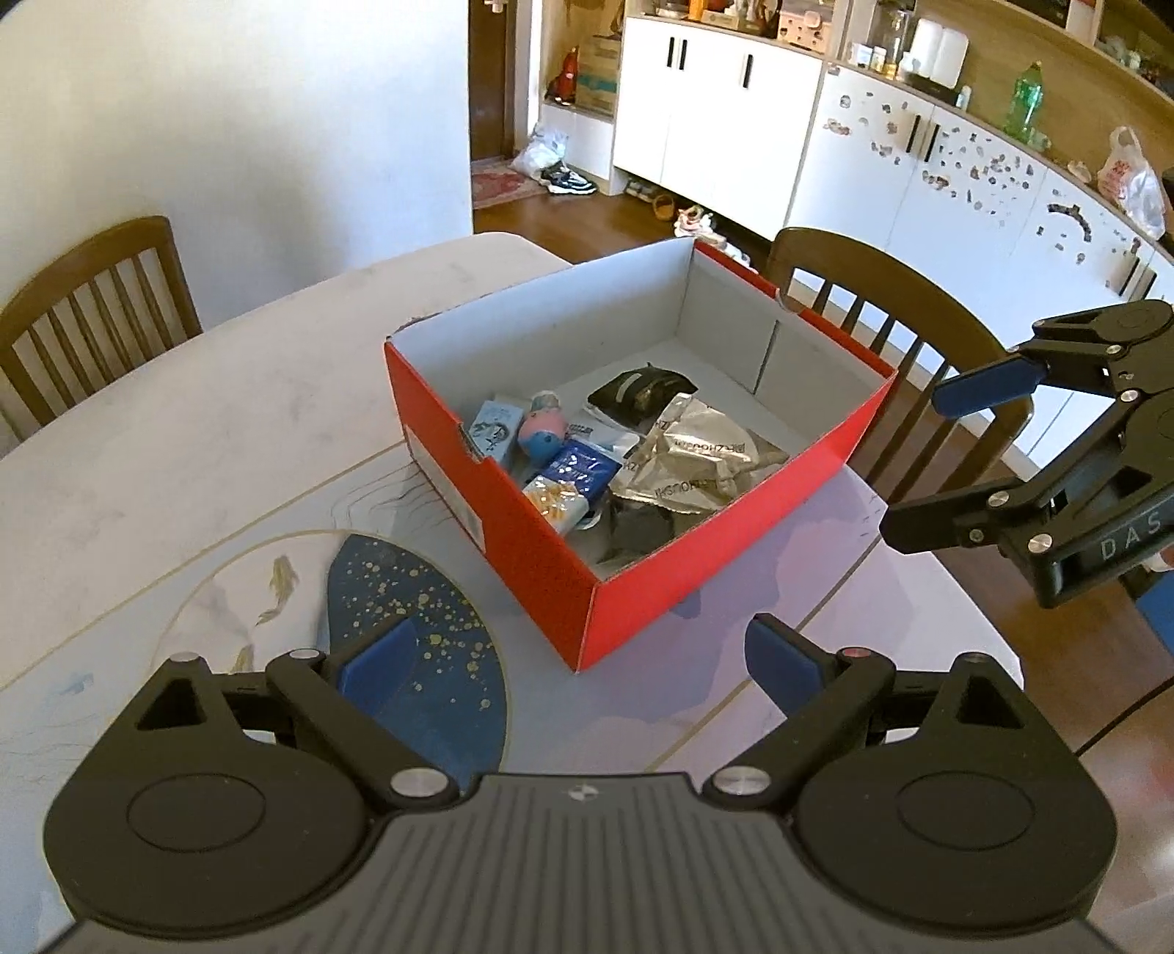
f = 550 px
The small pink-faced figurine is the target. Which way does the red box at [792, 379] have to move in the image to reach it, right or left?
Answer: Left
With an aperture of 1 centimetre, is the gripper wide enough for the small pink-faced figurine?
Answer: No
